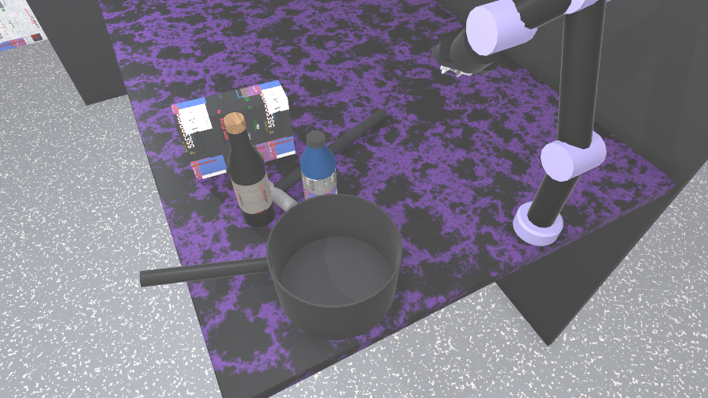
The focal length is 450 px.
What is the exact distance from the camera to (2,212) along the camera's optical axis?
187.7cm

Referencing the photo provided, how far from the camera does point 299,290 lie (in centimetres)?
73.3

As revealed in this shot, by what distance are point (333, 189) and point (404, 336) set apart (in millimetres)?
901

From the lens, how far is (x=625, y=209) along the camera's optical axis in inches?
33.42

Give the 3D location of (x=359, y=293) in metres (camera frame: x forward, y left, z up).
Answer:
(0.730, -0.008, -0.154)

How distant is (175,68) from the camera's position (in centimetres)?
115.0

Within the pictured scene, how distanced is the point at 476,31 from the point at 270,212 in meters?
0.456

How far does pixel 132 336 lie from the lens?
1.528m

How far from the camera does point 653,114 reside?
2.890 ft

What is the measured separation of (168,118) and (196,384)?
0.877 metres

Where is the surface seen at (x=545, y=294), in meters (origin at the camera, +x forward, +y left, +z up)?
(1.406, -0.602, -0.299)

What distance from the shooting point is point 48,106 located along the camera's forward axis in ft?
7.657

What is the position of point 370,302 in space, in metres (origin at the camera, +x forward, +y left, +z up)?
(0.616, -0.023, -0.143)

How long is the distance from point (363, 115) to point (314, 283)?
0.445m

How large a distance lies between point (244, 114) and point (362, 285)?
1.241 ft

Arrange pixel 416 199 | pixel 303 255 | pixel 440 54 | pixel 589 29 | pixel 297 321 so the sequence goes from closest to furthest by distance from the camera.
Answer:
pixel 589 29 → pixel 297 321 → pixel 440 54 → pixel 303 255 → pixel 416 199

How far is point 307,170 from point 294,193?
14.1cm

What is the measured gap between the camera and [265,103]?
0.825 meters

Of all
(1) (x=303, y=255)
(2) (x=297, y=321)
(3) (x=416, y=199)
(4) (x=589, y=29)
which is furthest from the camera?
(3) (x=416, y=199)

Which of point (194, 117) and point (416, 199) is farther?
point (416, 199)

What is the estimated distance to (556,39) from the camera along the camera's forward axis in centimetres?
102.4

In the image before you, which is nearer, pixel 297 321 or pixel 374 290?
pixel 297 321
